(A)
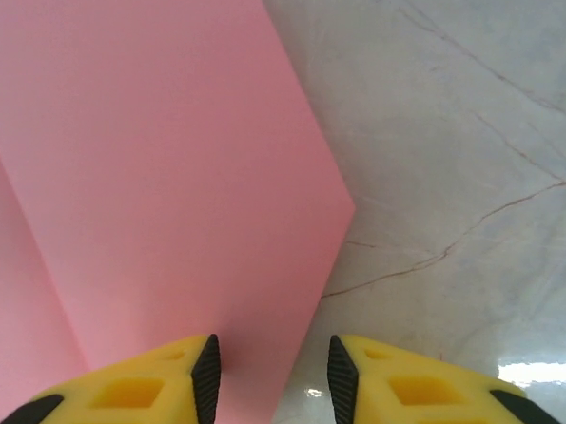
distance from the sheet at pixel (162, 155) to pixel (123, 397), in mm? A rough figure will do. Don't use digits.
fifty-five millimetres
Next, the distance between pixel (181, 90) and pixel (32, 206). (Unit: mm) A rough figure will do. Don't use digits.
fifty-six millimetres
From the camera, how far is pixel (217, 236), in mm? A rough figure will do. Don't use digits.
ninety-three millimetres
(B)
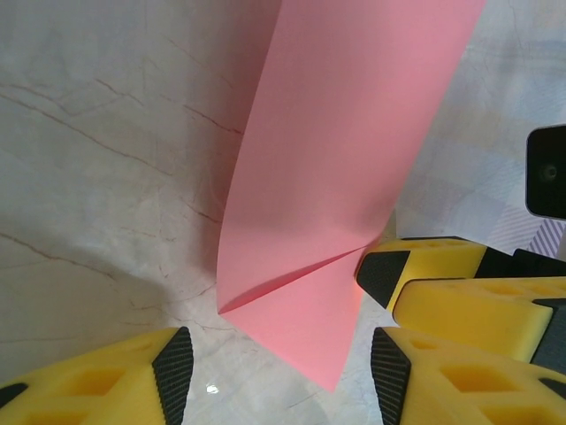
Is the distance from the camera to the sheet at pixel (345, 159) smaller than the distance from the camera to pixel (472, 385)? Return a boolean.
false
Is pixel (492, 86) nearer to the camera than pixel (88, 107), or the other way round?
pixel (88, 107)
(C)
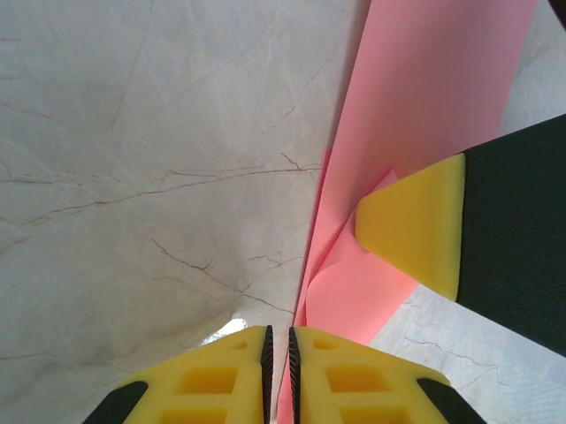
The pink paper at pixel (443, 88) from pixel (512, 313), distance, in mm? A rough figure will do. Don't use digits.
ninety-one millimetres
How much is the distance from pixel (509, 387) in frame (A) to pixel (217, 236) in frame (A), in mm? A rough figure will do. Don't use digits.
sixty-seven millimetres
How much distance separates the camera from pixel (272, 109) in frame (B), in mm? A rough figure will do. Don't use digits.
ninety-one millimetres
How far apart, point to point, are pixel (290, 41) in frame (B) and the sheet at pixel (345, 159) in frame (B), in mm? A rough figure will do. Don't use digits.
forty-six millimetres
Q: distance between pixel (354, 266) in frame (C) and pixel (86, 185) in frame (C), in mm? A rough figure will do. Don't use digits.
eighty-eight millimetres
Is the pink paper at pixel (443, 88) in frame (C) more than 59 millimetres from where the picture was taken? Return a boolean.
true
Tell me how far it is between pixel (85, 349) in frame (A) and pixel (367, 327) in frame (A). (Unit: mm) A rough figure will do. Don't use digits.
eighty millimetres
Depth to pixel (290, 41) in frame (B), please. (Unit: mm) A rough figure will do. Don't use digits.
eighty-six millimetres
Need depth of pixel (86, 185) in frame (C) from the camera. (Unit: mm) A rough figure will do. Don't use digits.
seventy-four millimetres
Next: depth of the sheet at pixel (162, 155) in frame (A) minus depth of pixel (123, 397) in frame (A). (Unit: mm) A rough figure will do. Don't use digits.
twenty-four millimetres
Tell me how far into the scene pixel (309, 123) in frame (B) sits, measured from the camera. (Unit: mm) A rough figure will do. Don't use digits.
one hundred one millimetres
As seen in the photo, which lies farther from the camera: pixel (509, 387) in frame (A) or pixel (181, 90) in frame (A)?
pixel (181, 90) in frame (A)
